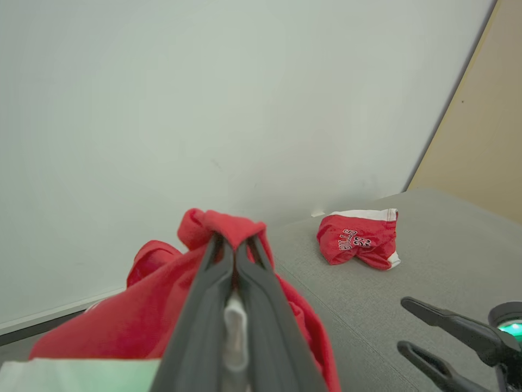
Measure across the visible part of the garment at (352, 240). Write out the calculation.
Physical size ≈ 15.1 cm
Opposite edges: (319, 242), (395, 238)
Size in pixels = √((395 − 319)² + (242 − 238)²) = 76 px
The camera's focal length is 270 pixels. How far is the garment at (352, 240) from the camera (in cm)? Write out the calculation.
Distance from the camera = focal length × physical size / size in pixels = 270 × 15.1 / 76 = 53.6 cm
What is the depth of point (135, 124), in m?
0.57
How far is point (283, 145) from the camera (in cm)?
85.4
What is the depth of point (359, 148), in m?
1.11
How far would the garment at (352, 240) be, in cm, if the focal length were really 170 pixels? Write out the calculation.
Distance from the camera = focal length × physical size / size in pixels = 170 × 15.1 / 76 = 33.8 cm
